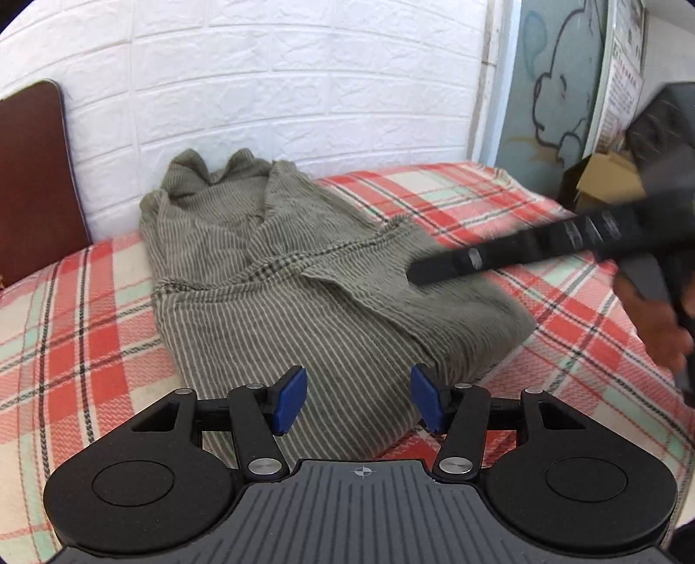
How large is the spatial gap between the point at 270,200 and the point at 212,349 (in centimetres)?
20.5

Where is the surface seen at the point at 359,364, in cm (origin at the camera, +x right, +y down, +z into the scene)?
(-0.1, 4.0, 17.7)

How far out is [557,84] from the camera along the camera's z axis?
2.514ft

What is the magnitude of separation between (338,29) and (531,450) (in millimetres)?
562

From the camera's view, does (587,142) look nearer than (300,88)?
No

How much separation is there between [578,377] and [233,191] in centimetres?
44.3

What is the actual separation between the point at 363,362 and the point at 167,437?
0.12 meters

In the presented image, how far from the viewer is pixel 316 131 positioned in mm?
481

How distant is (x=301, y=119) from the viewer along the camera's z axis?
454mm

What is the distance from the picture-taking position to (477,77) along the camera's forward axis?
601mm

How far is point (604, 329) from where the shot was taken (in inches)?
10.14

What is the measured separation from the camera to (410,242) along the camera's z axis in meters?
0.30

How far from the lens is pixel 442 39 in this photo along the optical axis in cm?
49.2

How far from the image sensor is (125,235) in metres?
0.34

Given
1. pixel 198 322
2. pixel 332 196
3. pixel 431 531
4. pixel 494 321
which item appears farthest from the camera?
pixel 332 196

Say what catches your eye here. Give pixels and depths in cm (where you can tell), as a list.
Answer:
- brown headboard panel (35, 174)
- cardboard box (608, 174): 74.3 cm
- white brick-pattern wall (269, 87): 39.2 cm
- grey-green striped garment (278, 278): 23.5 cm

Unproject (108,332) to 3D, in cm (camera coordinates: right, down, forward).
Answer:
(-22.1, 3.5, 21.7)

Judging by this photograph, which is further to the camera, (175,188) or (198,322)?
(175,188)
